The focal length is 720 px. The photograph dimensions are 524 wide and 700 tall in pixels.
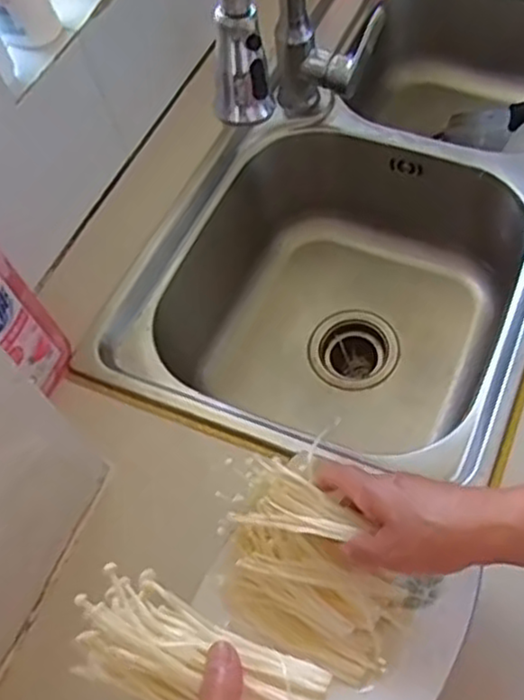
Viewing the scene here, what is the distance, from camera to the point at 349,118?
0.87 meters

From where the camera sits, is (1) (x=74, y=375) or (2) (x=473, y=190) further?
(2) (x=473, y=190)

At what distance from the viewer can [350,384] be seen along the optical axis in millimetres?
870

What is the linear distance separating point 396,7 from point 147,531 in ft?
2.63

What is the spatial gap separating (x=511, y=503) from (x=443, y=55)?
2.720ft

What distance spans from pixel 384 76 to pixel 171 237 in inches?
18.26

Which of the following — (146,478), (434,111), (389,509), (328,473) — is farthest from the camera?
(434,111)

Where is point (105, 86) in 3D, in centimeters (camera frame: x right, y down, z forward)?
(-16.3, -27.7, 77.2)

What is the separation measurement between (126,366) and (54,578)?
207 millimetres

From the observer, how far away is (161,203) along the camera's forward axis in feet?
2.73

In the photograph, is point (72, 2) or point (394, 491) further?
point (72, 2)

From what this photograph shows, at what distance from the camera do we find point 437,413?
2.755 ft

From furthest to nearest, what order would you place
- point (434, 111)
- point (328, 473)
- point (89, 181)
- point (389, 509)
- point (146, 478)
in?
point (434, 111) > point (89, 181) > point (146, 478) > point (328, 473) > point (389, 509)

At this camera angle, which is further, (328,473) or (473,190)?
(473,190)

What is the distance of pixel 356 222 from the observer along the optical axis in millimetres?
917

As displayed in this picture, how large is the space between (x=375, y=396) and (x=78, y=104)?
454 millimetres

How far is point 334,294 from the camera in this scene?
3.012ft

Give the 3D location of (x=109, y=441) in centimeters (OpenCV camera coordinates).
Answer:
(-13.4, 8.0, 65.2)

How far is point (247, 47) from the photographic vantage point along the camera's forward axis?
1.738ft

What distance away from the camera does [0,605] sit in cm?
55.2

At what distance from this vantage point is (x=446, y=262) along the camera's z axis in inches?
35.49

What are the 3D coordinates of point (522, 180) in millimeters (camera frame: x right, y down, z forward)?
(287, -187, 774)

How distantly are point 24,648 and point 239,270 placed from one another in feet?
1.58
